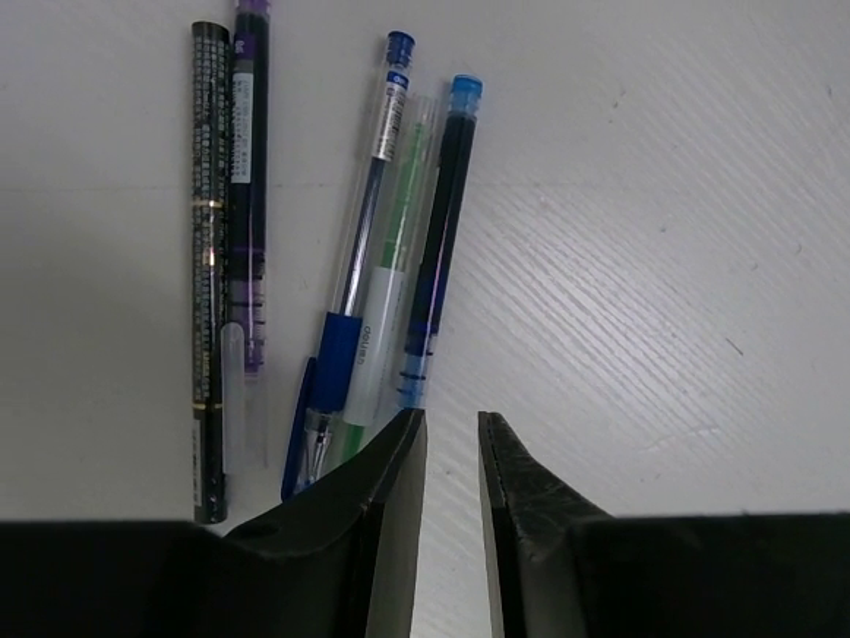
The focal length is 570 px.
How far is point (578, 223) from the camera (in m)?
0.19
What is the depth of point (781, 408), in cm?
21.8
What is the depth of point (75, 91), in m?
0.15
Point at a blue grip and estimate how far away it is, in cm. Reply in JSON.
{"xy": [343, 329], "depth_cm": 17.2}
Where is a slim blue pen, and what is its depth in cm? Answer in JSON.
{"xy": [465, 87], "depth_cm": 17.3}
